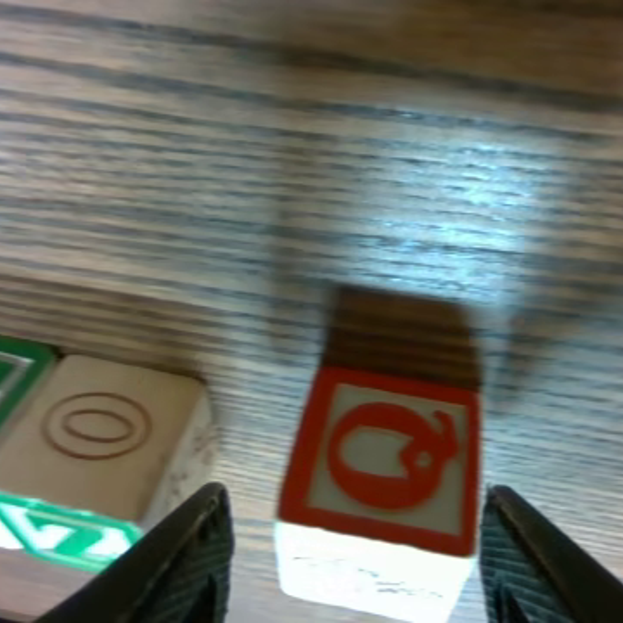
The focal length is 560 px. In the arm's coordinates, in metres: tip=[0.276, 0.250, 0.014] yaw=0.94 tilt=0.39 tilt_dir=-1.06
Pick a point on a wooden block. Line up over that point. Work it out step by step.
Wooden block: pixel (376, 533)
Where the gripper would land: (351, 515)
Error right in the picture: about 0.005 m
Error up in the picture: about 0.011 m (measured in the arm's xy plane; from this camera angle, the point appears below the landing spot)
Picture right, in the arm's axes = (cos(yaw), sin(yaw)) = (cos(0.94), sin(0.94)) = (0.590, 0.808)
Picture up, in the arm's axes = (-sin(yaw), cos(yaw)) = (-0.808, 0.590)
Move = error right * picture right + error up * picture up = 0.005 * (0.590, 0.808) + 0.011 * (-0.808, 0.590) = (-0.006, 0.011) m
Target = tip + move = (0.276, 0.250) + (-0.006, 0.011) = (0.270, 0.261) m
Distance to move = sqrt((-0.006)^2 + 0.011^2) = 0.013 m
Already lined up (within 0.02 m)? 0.013 < 0.02, so yes
